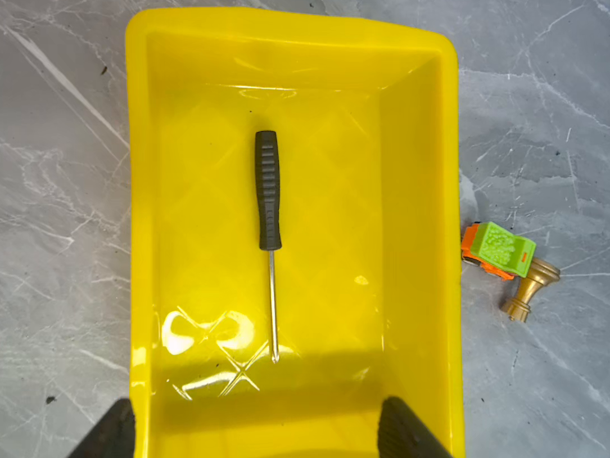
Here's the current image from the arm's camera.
Give the 3D distance separating the point at (95, 179) and the point at (168, 267).
(A) 0.07 metres
(B) 0.05 metres
Answer: A
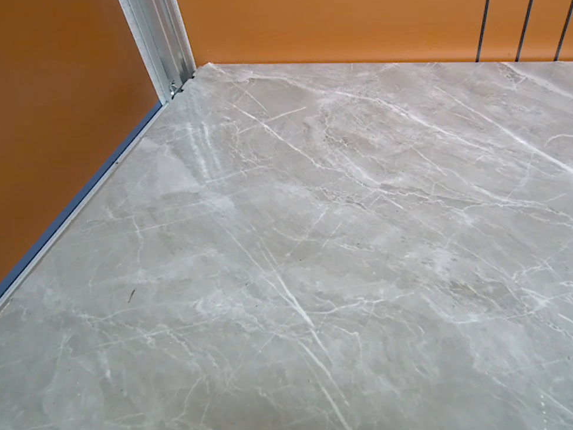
Give the 3D distance separating the point at (278, 302) and the point at (103, 89).
(A) 0.31 metres
(B) 0.17 metres
Answer: A
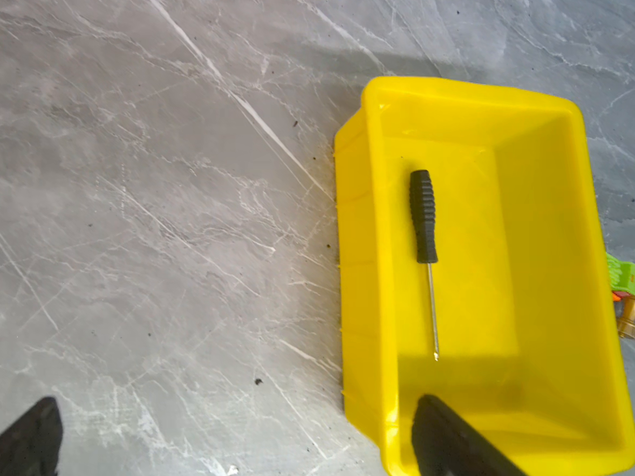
Give the 3D distance separating the point at (545, 19) and the point at (26, 444).
(A) 2.55 metres
(B) 0.54 metres
(C) 5.52 metres
(D) 1.18 metres
Answer: B
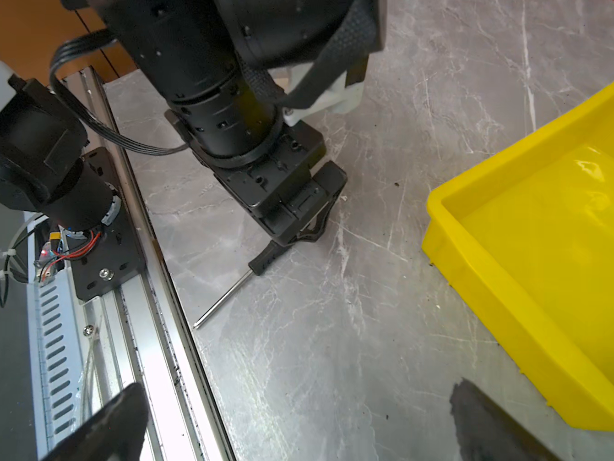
Give the 3D distance separating the point at (38, 229) and the point at (349, 201).
(A) 0.36 metres
(B) 0.24 metres
Answer: A
